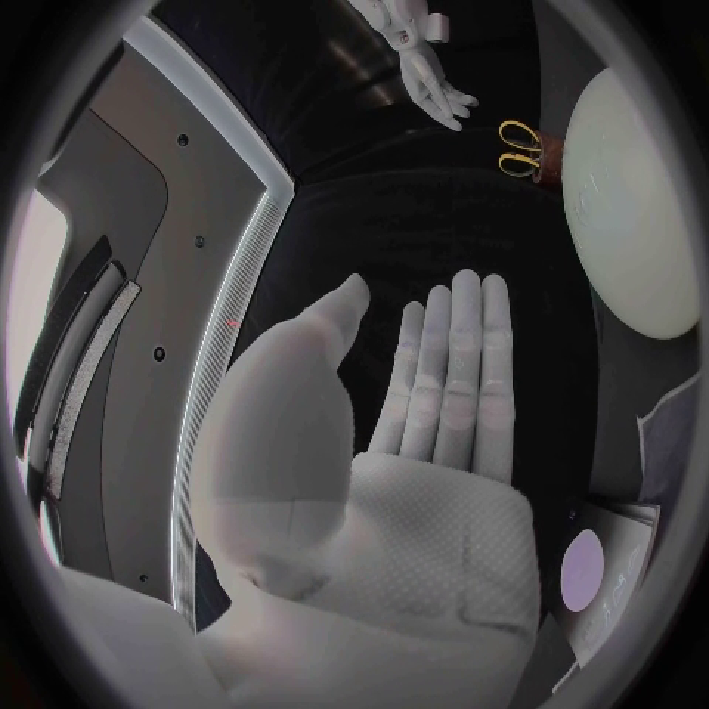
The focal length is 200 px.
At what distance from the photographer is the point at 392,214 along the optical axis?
87.6cm

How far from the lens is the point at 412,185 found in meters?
0.863

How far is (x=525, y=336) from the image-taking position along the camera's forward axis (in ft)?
1.612

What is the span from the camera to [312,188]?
1343mm

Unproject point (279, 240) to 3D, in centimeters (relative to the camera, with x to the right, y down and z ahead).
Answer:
(-57.8, -69.5, 135.0)

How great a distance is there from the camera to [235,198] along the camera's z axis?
111.7 cm

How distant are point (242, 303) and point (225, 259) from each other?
11.40 inches

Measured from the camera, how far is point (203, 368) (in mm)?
1137

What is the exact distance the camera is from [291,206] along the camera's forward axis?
1.427 meters

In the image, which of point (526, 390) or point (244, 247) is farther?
point (244, 247)

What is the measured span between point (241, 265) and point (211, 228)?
11.99 inches

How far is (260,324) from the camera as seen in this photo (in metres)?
1.178

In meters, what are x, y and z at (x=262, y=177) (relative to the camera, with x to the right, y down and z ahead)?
(-0.731, -1.099, 1.219)

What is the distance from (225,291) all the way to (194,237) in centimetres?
37.4

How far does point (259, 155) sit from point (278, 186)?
0.262 m

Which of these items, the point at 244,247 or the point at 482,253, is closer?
the point at 482,253
